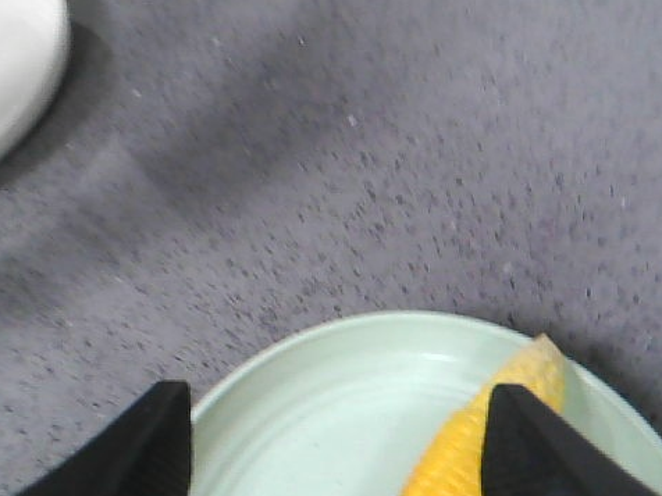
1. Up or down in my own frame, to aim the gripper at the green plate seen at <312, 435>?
Down.
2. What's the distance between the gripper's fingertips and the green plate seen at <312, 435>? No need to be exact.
About 15cm.
